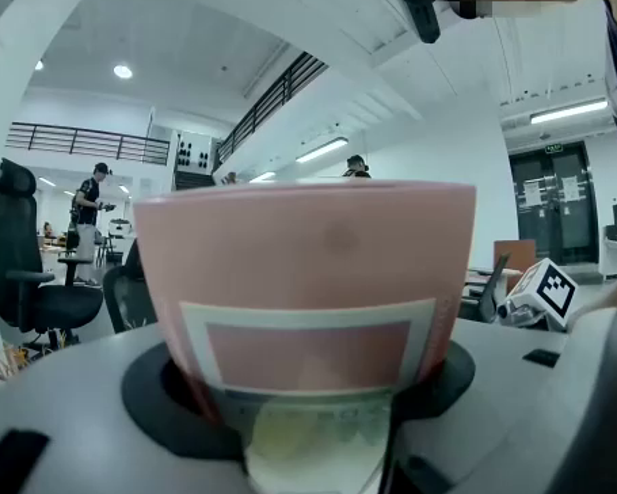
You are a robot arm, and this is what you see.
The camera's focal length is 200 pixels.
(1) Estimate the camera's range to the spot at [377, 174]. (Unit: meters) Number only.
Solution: 2.887
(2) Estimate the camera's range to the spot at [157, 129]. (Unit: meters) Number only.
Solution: 5.274
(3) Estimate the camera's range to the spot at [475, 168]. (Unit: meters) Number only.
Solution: 1.911
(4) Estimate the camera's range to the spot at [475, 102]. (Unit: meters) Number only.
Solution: 1.700
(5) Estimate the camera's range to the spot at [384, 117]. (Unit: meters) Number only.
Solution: 2.582
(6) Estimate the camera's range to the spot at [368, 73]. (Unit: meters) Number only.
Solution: 1.457
